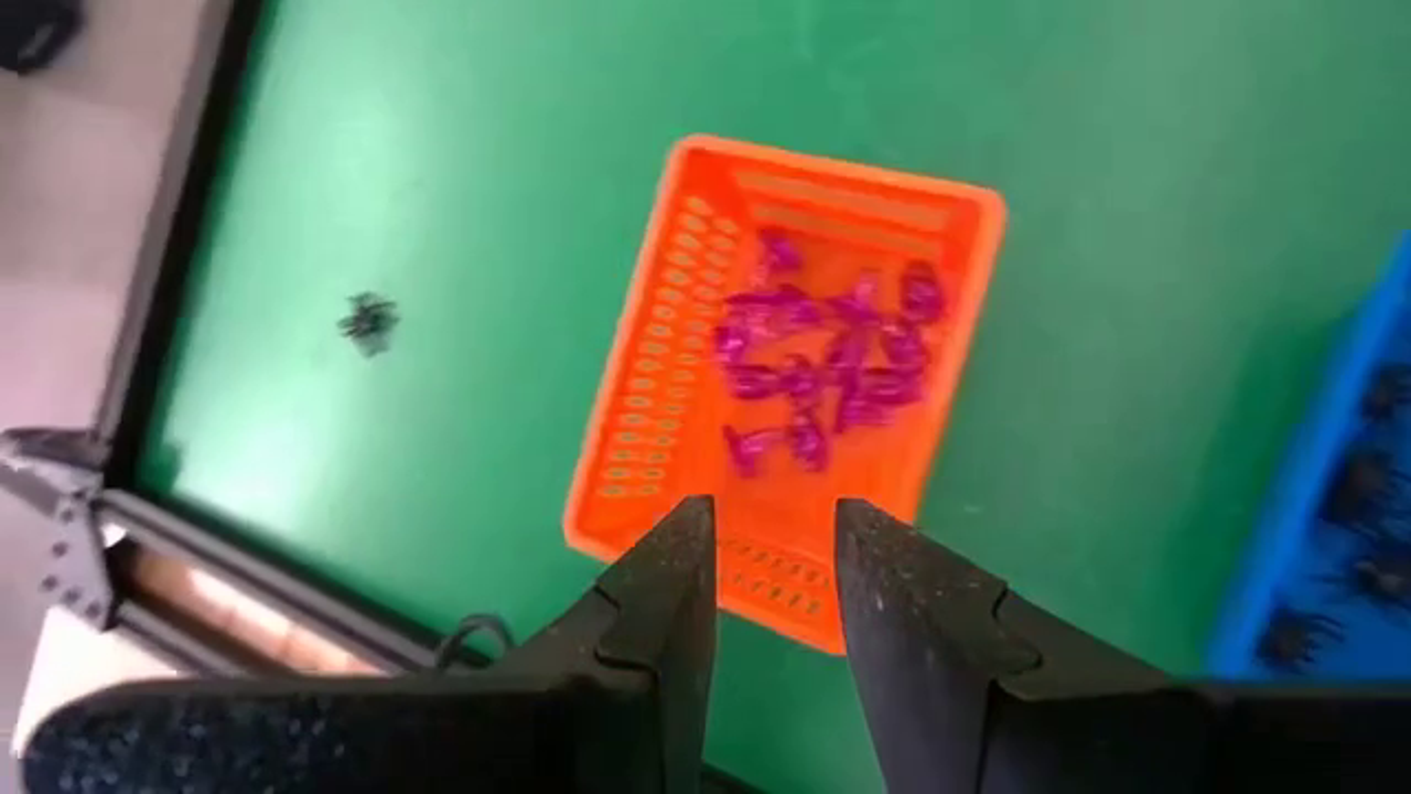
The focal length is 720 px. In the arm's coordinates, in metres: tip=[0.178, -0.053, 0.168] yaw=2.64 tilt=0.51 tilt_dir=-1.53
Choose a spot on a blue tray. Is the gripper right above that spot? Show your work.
Blue tray: pixel (1301, 627)
Going straight down, the gripper lands at: (868, 488)
Error right in the image ≈ 0.137 m
Error up in the image ≈ -0.044 m
Image right, in the arm's axes = (cos(yaw), sin(yaw)) = (cos(2.64), sin(2.64)) = (-0.877, 0.481)
Image up, in the arm's axes = (-sin(yaw), cos(yaw)) = (-0.481, -0.877)
Move = error right × image right + error up × image up = 0.137 × (-0.877, 0.481) + (-0.044) × (-0.481, -0.877) = (-0.099, 0.104) m
Goal = tip + move = (0.178, -0.053) + (-0.099, 0.104) = (0.079, 0.051) m
Length of the move = √((-0.099)² + 0.104²) = 0.144 m
Lined up (within 0.02 m)? 0.144 ≥ 0.02, so no
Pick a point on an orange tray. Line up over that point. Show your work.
Orange tray: pixel (869, 219)
Going straight down, the gripper lands at: (868, 488)
Error right in the image ≈ 0.006 m
Error up in the image ≈ 0.098 m
Image right, in the arm's axes = (cos(yaw), sin(yaw)) = (cos(2.64), sin(2.64)) = (-0.877, 0.481)
Image up, in the arm's axes = (-sin(yaw), cos(yaw)) = (-0.481, -0.877)
Move = error right × image right + error up × image up = 0.006 × (-0.877, 0.481) + 0.098 × (-0.481, -0.877) = (-0.052, -0.083) m
Goal = tip + move = (0.178, -0.053) + (-0.052, -0.083) = (0.126, -0.136) m
Length of the move = √((-0.052)² + (-0.083)²) = 0.098 m
Lined up already (within 0.02 m)? 0.098 ≥ 0.02, so no
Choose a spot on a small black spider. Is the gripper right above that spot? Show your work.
Small black spider: pixel (369, 323)
Going straight down, the gripper lands at: (868, 488)
Error right in the image ≈ -0.250 m
Error up in the image ≈ 0.083 m
Image right, in the arm's axes = (cos(yaw), sin(yaw)) = (cos(2.64), sin(2.64)) = (-0.877, 0.481)
Image up, in the arm's axes = (-sin(yaw), cos(yaw)) = (-0.481, -0.877)
Move = error right × image right + error up × image up = -0.250 × (-0.877, 0.481) + 0.083 × (-0.481, -0.877) = (0.179, -0.193) m
Goal = tip + move = (0.178, -0.053) + (0.179, -0.193) = (0.357, -0.246) m
Length of the move = √(0.179² + (-0.193)²) = 0.263 m
Lined up (within 0.02 m)? 0.263 ≥ 0.02, so no
